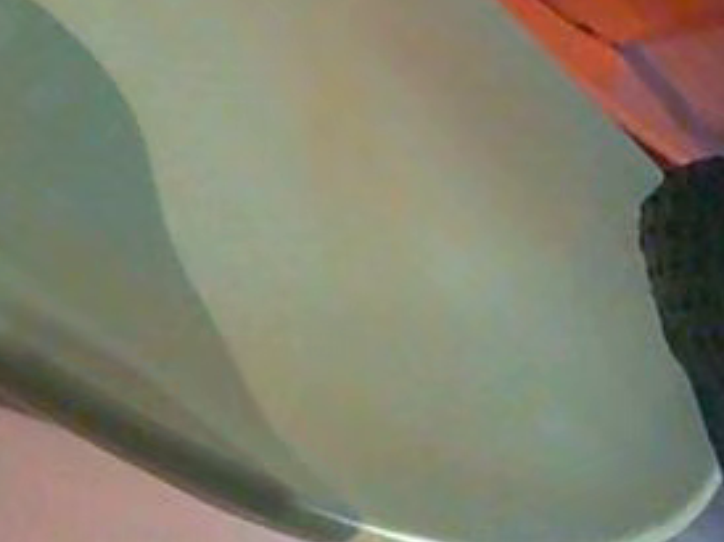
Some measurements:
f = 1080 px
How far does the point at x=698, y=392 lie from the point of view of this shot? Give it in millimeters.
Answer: 96 millimetres
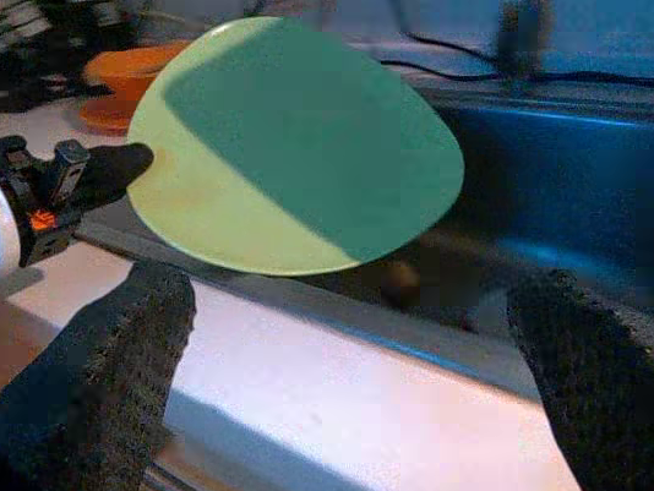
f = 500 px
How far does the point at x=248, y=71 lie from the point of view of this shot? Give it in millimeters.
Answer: 358 millimetres
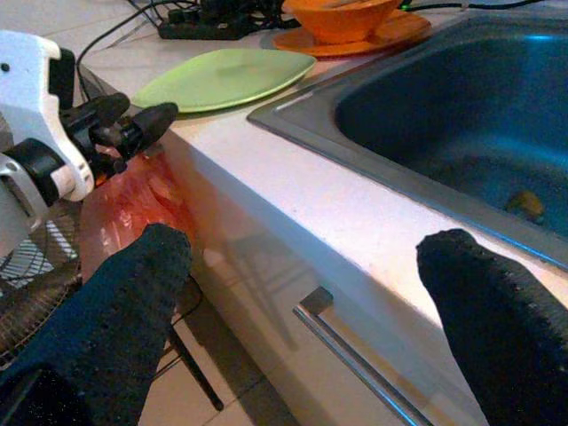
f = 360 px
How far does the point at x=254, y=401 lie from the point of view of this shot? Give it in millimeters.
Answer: 840 millimetres
